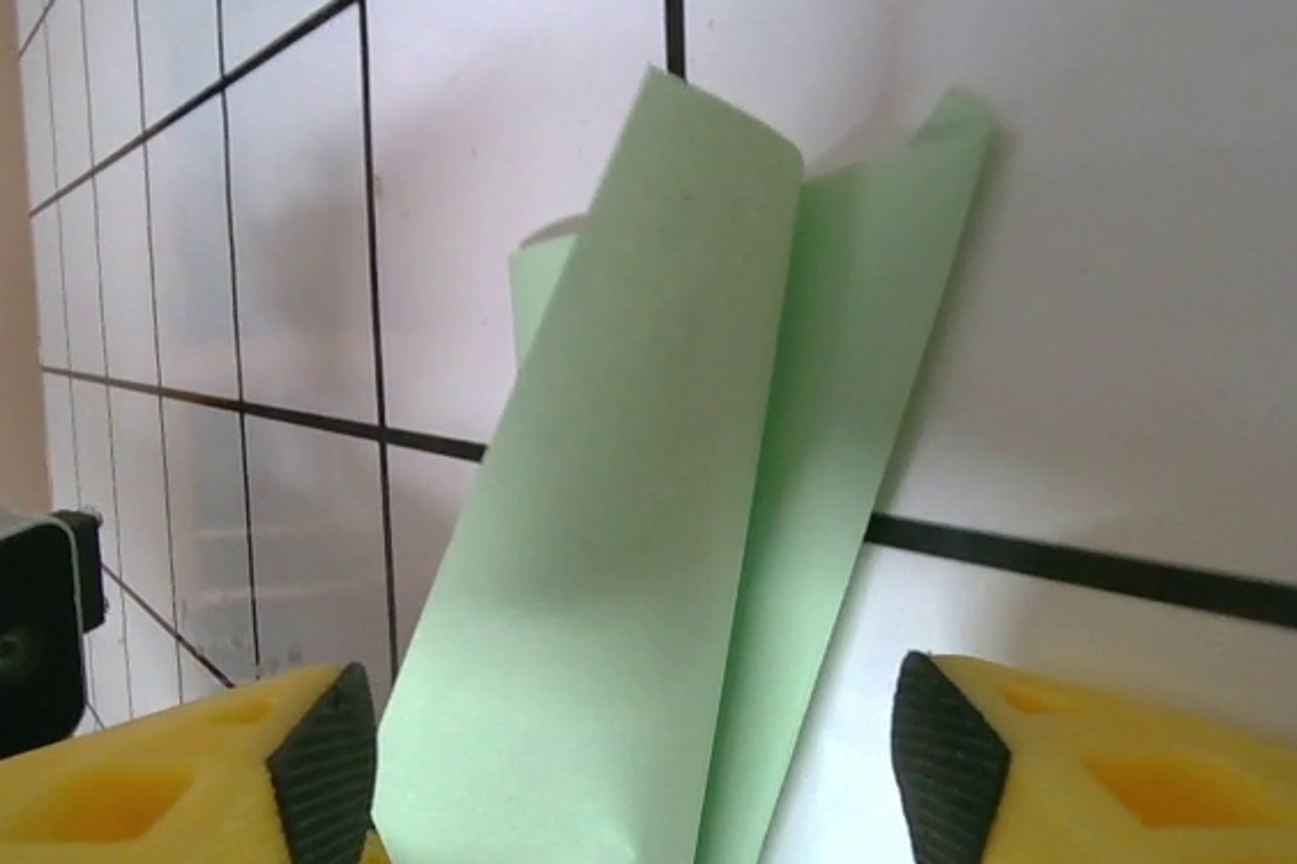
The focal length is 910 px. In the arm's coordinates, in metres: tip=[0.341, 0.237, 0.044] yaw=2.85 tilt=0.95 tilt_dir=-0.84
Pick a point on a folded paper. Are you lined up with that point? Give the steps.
Folded paper: pixel (662, 570)
Where the gripper would land if it went straight down: (828, 643)
Error right in the picture ≈ -0.008 m
Error up in the picture ≈ 0.011 m
Picture right, in the arm's axes = (cos(yaw), sin(yaw)) = (cos(2.85), sin(2.85)) = (-0.958, 0.287)
Picture up, in the arm's axes = (-sin(yaw), cos(yaw)) = (-0.287, -0.958)
Move = error right * picture right + error up * picture up = -0.008 * (-0.958, 0.287) + 0.011 * (-0.287, -0.958) = (0.005, -0.013) m
Target = tip + move = (0.341, 0.237) + (0.005, -0.013) = (0.346, 0.224) m
Distance to move = sqrt(0.005^2 + (-0.013)^2) = 0.014 m
Lined up (within 0.02 m)? 0.014 < 0.02, so yes
